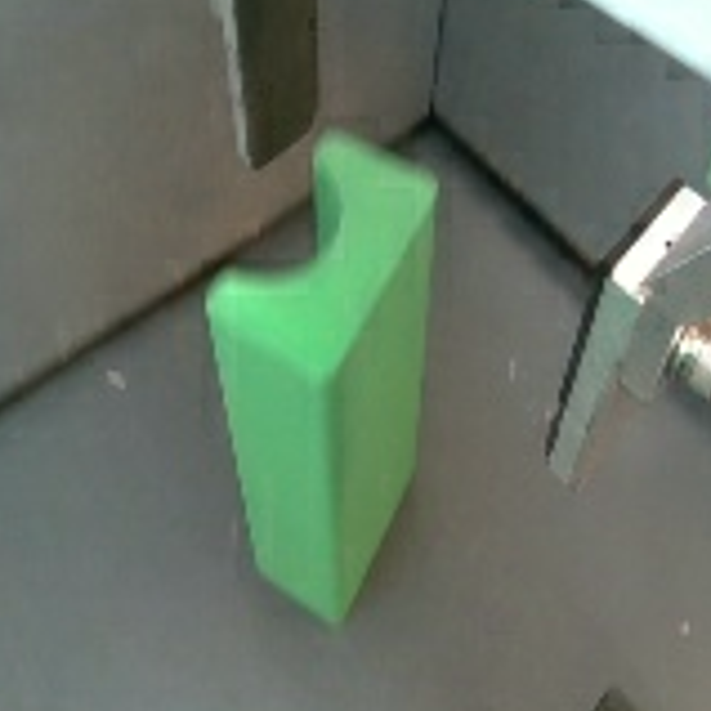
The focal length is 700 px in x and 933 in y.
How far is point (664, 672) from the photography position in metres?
0.223

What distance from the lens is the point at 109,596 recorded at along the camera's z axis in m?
0.239

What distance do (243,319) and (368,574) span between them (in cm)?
10.5

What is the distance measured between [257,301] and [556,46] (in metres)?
0.217

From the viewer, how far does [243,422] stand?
0.187m

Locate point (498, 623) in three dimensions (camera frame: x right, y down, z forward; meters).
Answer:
(0.048, 0.068, 0.232)

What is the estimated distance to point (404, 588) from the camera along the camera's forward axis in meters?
0.239

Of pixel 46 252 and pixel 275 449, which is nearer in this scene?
pixel 275 449

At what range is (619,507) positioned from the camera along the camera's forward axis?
0.833ft

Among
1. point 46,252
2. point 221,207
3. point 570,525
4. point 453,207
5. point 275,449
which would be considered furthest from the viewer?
point 453,207

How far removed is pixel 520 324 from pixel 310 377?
0.163m

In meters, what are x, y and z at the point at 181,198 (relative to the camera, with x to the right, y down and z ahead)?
(-0.074, -0.050, 0.302)

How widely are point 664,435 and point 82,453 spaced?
22.5 centimetres

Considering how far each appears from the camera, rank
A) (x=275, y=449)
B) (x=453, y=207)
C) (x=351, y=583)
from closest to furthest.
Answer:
(x=275, y=449) → (x=351, y=583) → (x=453, y=207)

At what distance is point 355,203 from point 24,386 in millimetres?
165

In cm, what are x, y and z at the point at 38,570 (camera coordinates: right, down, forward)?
(-11.2, 5.7, 24.4)

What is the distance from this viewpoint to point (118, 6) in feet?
0.946

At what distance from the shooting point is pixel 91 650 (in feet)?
0.752

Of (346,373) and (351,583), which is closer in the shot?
(346,373)

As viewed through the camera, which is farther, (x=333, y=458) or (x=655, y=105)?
(x=655, y=105)

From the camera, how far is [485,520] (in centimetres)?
25.2

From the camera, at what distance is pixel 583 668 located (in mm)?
224

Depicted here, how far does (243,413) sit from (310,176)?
167 millimetres
